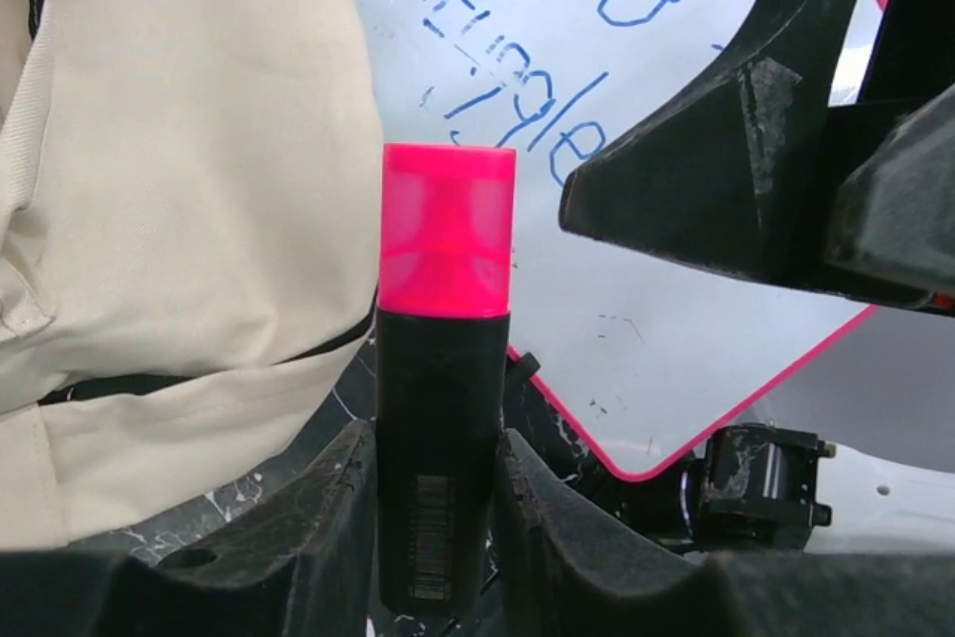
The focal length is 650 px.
**Quick one: is the pink-and-black marker at <445, 182> under 0.5 inches wide? Return a boolean.**
False

**What distance separates the pink-and-black marker at <445, 182> from the camera in inches?**
4.7 inches

**What size is the pink-and-black marker at <445, 182> along its longest edge in inches?**
3.8 inches

